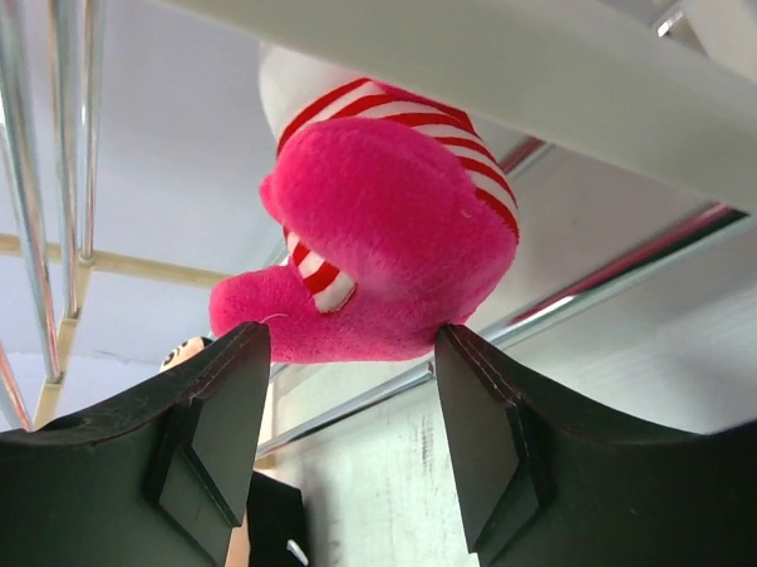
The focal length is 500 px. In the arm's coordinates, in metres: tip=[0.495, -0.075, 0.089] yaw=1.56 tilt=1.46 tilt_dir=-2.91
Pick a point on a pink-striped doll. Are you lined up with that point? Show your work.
Pink-striped doll: at (389, 200)
Spot straight below the gripper: (343, 326)
Offset right in the picture ≈ 0.043 m
Offset up in the picture ≈ 0.018 m
Picture right, in the arm's axes = (cos(yaw), sin(yaw)) = (cos(1.56), sin(1.56)) = (0.011, 1.000)
Picture up, in the arm's axes = (-sin(yaw), cos(yaw)) = (-1.000, 0.011)
Move = offset right × picture right + offset up × picture up = 0.043 × (0.011, 1.000) + 0.018 × (-1.000, 0.011) = (-0.018, 0.043) m
Target = tip + move = (0.495, -0.075) + (-0.018, 0.043) = (0.477, -0.032) m
Length of the move = √((-0.018)² + 0.043²) = 0.047 m
Lined up (within 0.02 m)? 0.047 ≥ 0.02, so no
